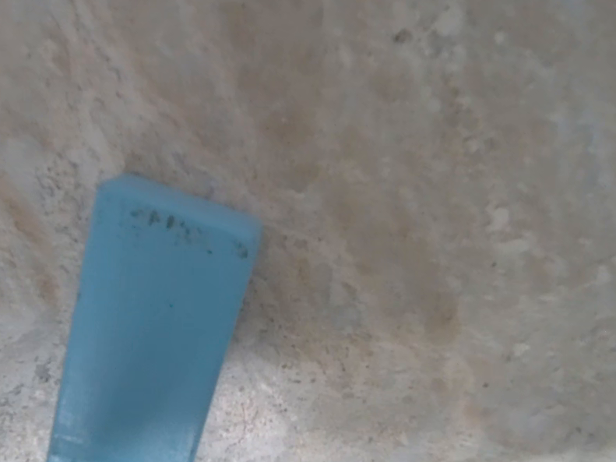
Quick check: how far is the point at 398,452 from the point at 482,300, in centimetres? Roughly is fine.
Around 4 cm
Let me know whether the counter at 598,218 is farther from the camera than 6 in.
No
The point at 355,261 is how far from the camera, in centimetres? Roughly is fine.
Around 11 cm
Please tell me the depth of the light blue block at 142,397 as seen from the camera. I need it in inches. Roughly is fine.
Around 4 in
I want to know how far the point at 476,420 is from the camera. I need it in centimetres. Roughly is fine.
Around 12 cm
